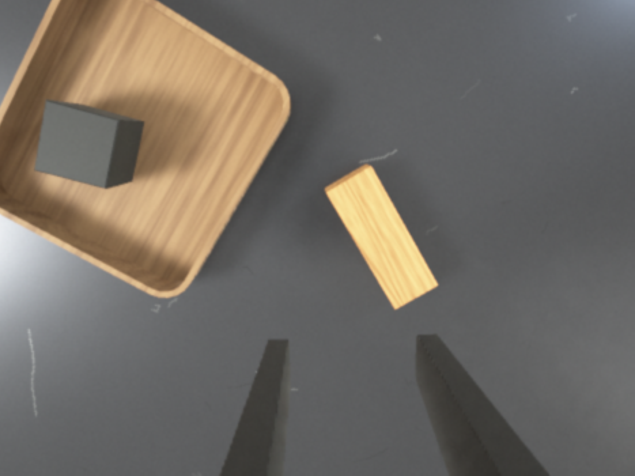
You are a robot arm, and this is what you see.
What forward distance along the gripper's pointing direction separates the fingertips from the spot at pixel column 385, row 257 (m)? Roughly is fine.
0.07m
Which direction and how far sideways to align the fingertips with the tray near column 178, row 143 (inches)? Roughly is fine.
3in to the left
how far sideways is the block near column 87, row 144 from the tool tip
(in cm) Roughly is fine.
10cm to the left
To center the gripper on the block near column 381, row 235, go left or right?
right
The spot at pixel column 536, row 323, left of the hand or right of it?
right
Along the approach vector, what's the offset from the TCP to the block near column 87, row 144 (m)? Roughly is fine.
0.05m
